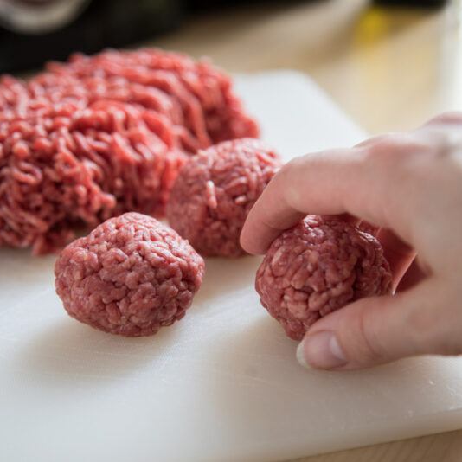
the raw beef meatball at 129,276 z distance from camera:
362 millimeters.
pixel 100,333 depth from viewpoint:
373 millimeters.
pixel 93,175 distance from viewpoint:
423 millimeters.
camera range to pixel 27,303:
392 millimeters.
pixel 451,242 distance to camera:
308 millimeters.
straight-line distance pixel 93,175 to the raw beef meatball at 129,276:
74 millimeters.
